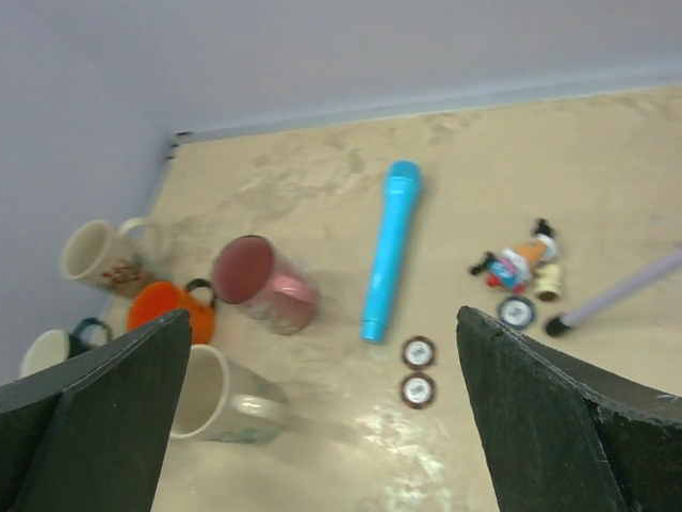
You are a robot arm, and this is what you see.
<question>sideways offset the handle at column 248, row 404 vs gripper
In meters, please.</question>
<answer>About 0.070 meters to the left, I think.</answer>
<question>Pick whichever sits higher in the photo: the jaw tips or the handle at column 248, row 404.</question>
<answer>The jaw tips are higher in the photo.</answer>
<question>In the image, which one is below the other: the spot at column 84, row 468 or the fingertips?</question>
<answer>In the image, the spot at column 84, row 468 is below the fingertips.</answer>
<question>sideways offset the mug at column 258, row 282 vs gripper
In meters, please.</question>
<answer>About 0.072 meters to the left, I think.</answer>
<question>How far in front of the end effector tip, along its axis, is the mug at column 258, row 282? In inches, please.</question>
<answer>About 10.1 inches along the axis.</answer>
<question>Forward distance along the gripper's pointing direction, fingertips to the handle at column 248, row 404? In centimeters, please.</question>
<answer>12.1 centimeters in the pointing direction.</answer>
